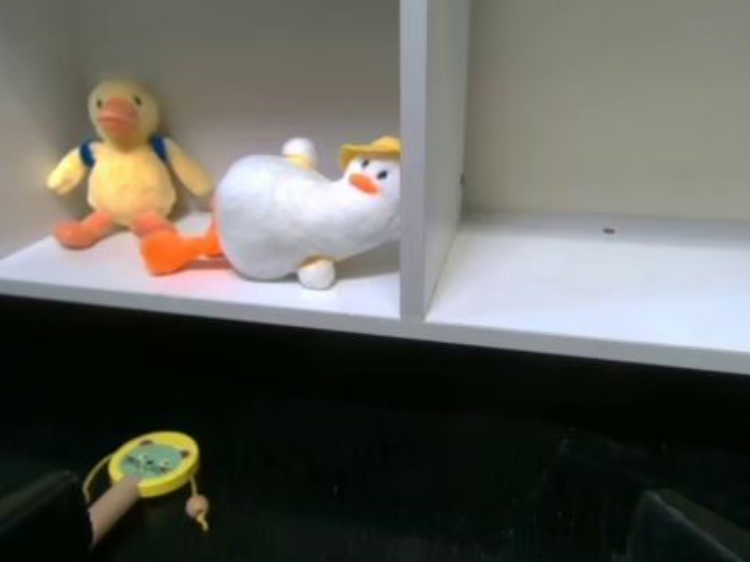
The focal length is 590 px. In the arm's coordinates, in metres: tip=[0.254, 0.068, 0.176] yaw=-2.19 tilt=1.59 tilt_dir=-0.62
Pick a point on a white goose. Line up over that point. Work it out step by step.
White goose: at (300, 213)
Spot straight below the gripper: below the image
Offset right in the image: about -0.044 m
Offset up in the image: about 0.253 m
Image right, in the arm's axes = (cos(yaw), sin(yaw)) = (cos(-2.19), sin(-2.19)) = (-0.580, -0.814)
Image up, in the arm's axes = (-sin(yaw), cos(yaw)) = (0.814, -0.580)
Move = offset right * image right + offset up * image up = -0.044 * (-0.580, -0.814) + 0.253 * (0.814, -0.580) = (0.231, -0.111) m
Target = tip + move = (0.254, 0.068) + (0.231, -0.111) = (0.485, -0.043) m
Length of the move = sqrt(0.231^2 + (-0.111)^2) = 0.256 m
Already lined up (within 0.02 m)? 0.256 >= 0.02, so no
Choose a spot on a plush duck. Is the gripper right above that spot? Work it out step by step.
Plush duck: at (122, 163)
Spot straight below the gripper: below the image
Offset right in the image: about -0.191 m
Offset up in the image: about 0.364 m
Image right, in the arm's axes = (cos(yaw), sin(yaw)) = (cos(-2.19), sin(-2.19)) = (-0.580, -0.814)
Image up, in the arm's axes = (-sin(yaw), cos(yaw)) = (0.814, -0.580)
Move = offset right * image right + offset up * image up = -0.191 * (-0.580, -0.814) + 0.364 * (0.814, -0.580) = (0.407, -0.056) m
Target = tip + move = (0.254, 0.068) + (0.407, -0.056) = (0.661, 0.012) m
Length of the move = sqrt(0.407^2 + (-0.056)^2) = 0.411 m
Lined up (within 0.02 m)? 0.411 >= 0.02, so no
